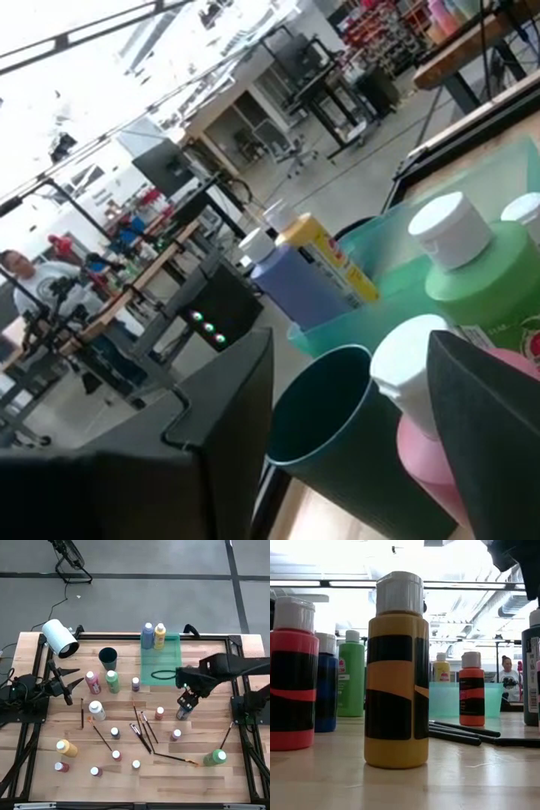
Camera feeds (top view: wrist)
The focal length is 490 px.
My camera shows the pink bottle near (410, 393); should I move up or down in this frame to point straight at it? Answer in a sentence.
Aiming the end effector at the pink bottle near (410, 393) requires, in the camera image, a move down.

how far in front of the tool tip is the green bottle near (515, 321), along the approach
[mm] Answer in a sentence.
Moving straight along its axis, the tool tip reaches the level of the green bottle near (515, 321) after 77 millimeters.

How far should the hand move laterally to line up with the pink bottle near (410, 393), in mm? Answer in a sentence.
The side-to-side move that centers the gripper on the pink bottle near (410, 393) is 14 millimeters right.

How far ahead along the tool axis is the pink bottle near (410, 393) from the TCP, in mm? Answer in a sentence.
In the pointing direction, the distance still to close between the jaws and the pink bottle near (410, 393) is 10 millimeters.

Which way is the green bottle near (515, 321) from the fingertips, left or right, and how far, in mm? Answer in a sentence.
Measured left/right from the fingertips, the green bottle near (515, 321) sits 68 millimeters right.

